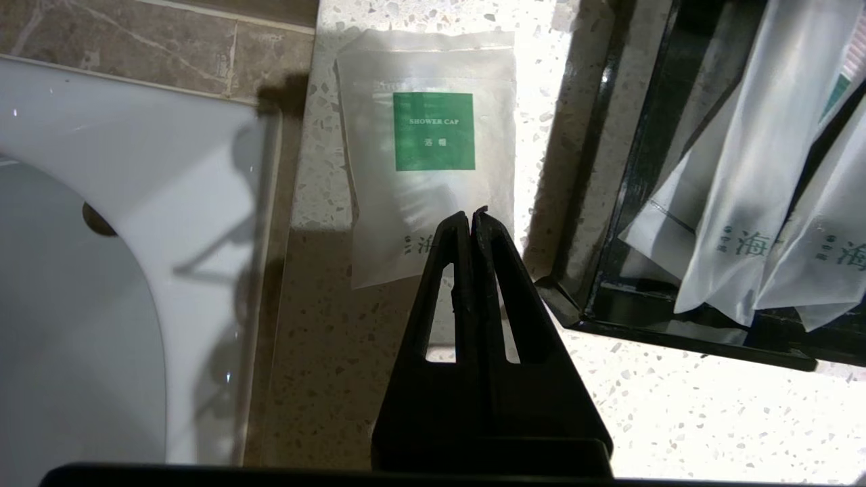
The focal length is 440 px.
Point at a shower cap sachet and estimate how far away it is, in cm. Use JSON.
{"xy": [427, 155], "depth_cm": 16.0}
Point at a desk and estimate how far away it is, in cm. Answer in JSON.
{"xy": [676, 419], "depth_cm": 20.6}
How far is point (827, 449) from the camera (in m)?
0.21
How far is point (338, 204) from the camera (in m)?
0.18
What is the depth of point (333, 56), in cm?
16.7
